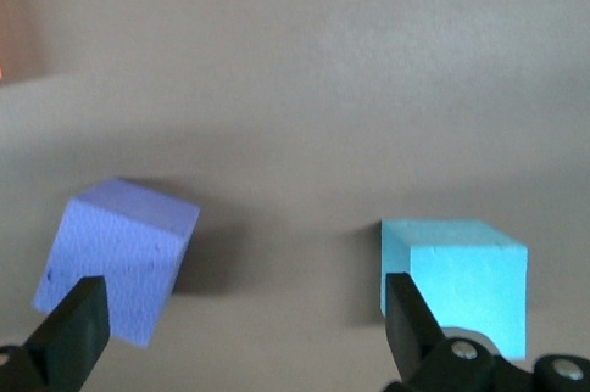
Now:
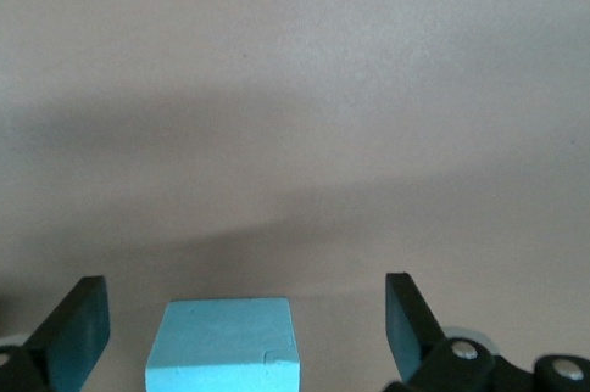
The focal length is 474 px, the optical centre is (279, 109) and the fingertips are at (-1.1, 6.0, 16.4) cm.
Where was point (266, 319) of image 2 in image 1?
[473, 228]
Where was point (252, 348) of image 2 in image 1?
[481, 240]
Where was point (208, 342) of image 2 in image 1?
[442, 238]
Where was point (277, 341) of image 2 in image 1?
[495, 238]
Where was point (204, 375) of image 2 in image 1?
[455, 254]
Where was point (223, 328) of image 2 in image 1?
[445, 231]
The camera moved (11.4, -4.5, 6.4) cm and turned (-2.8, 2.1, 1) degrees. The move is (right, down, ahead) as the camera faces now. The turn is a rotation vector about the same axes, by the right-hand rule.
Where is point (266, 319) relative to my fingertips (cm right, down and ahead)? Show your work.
Match in image 1: (473, 228)
Lens distortion: small
Corrected for the turn = (473, 228) rotated by (2.8, -2.1, -1) degrees = (453, 199)
Shift in x = 453 − 266 = 187 px
Pixels from centre = 453 − 279 = 174 px
Depth = (focal length × move right − pixels from centre × move ahead) ÷ shift = (474 × 11.4 − 174 × 6.4) ÷ 187 = (5403.6 − 1113.6) ÷ 187 = 4290 ÷ 187 = 22.9 cm
Right of the camera ≈ -0.6 cm
Down from the camera ≈ 10.3 cm
From the fingertips = (right, down, depth) − fingertips = (-0.6, 10.3, 22.9) − (-1.1, 6.0, 16.4) = (0.5, 4.3, 6.5) cm
If I closed now, would that point be between the fingertips? no
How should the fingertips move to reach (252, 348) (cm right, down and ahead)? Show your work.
Match in image 1: (481, 240)
Lens distortion: small
Corrected for the turn = (481, 240) rotated by (2.8, -2.1, -1) degrees = (461, 210)
Shift in x = 461 − 252 = 209 px
Pixels from centre = 461 − 279 = 182 px
Depth = (focal length × move right − pixels from centre × move ahead) ÷ shift = (474 × 11.4 − 182 × 6.4) ÷ 209 = (5403.6 − 1164.8) ÷ 209 = 4238.8 ÷ 209 = 20.3 cm
Right of the camera ≈ -1.2 cm
Down from the camera ≈ 10.4 cm
From the fingertips = (right, down, depth) − fingertips = (-1.2, 10.4, 20.3) − (-1.1, 6.0, 16.4) = (-0.1, 4.4, 3.9) cm
If I closed now, would that point be between the fingertips? no
